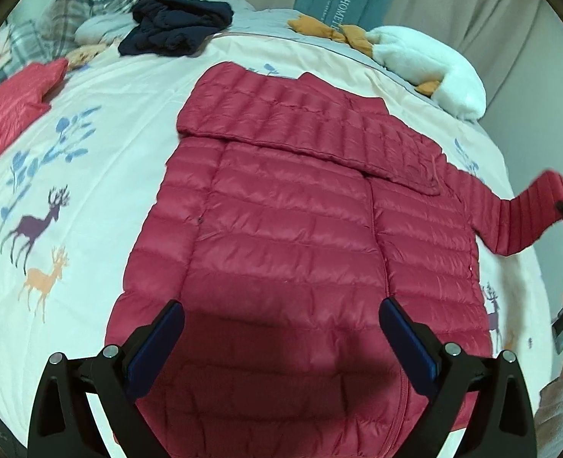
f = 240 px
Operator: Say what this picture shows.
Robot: The picture shows a red padded garment laid out on patterned white bedding, with a two-fingered gripper in front of it.
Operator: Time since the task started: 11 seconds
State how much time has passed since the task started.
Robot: 11 seconds have passed since the task started.
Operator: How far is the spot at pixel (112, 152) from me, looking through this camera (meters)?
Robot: 0.230 m
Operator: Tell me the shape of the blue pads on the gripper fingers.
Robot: Elongated with rounded ends
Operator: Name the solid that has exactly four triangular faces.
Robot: A tetrahedron
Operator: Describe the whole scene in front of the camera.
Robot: A dark red quilted garment is spread out on white bedding printed with deer and blue leafy sprigs. A crumpled dark garment, a white and yellow plush toy and some other fabrics lie around it. Two black gripper fingers with blue pads reach in from the bottom of the view.
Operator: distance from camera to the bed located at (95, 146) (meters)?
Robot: 0.230 m
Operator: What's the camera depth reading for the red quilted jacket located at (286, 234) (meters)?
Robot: 0.195 m
